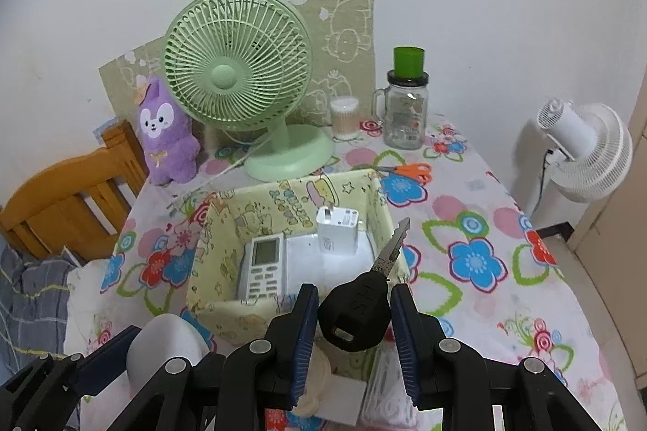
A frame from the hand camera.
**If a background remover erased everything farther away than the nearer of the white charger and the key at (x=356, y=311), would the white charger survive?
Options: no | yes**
no

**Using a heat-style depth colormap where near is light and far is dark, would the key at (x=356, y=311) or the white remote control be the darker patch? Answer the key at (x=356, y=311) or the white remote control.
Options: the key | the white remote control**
the white remote control

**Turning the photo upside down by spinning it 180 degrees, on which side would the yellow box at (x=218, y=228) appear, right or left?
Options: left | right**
right

